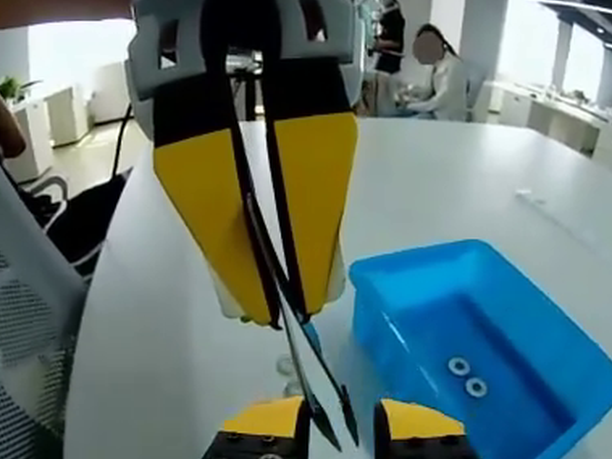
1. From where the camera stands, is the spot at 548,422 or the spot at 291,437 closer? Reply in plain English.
the spot at 291,437
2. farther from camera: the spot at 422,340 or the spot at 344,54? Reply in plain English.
The spot at 422,340 sits farther back.
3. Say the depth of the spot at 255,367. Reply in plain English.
It's 8 in away.
